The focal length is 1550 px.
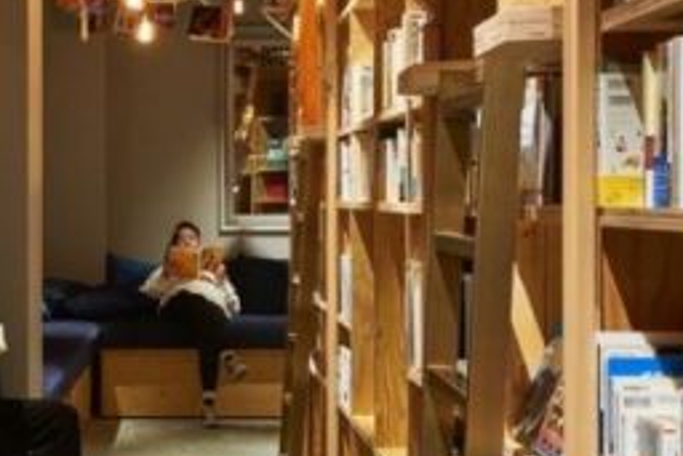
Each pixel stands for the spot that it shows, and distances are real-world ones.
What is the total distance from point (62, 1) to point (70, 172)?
2.99m

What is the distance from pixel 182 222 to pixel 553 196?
8298mm

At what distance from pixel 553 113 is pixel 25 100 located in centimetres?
341

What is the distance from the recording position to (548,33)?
8.64 ft

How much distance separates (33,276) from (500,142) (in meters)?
3.53

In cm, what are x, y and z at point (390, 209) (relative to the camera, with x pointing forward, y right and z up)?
(455, 14, 5)

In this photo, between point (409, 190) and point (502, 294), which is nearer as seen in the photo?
point (502, 294)

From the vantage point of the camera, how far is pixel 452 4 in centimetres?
407

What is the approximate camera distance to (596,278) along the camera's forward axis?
2.34 meters

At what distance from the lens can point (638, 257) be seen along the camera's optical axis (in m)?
2.36

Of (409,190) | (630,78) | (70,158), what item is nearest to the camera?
(630,78)

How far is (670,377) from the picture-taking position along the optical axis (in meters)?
2.26

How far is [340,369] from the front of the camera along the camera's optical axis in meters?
5.84

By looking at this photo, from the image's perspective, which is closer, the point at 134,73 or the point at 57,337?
the point at 57,337

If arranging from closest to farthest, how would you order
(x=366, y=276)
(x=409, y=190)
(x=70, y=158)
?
(x=409, y=190) → (x=366, y=276) → (x=70, y=158)

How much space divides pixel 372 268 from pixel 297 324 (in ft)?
4.28

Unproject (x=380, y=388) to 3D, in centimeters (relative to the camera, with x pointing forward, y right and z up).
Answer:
(500, 12, -51)

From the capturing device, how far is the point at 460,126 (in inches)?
136

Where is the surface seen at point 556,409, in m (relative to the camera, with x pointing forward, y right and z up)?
(2.73, 0.37, -0.31)

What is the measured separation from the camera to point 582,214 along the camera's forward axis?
2.38 meters

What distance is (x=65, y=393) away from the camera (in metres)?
7.62

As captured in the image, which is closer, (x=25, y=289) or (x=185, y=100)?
(x=25, y=289)

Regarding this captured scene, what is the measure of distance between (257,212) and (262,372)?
184 centimetres
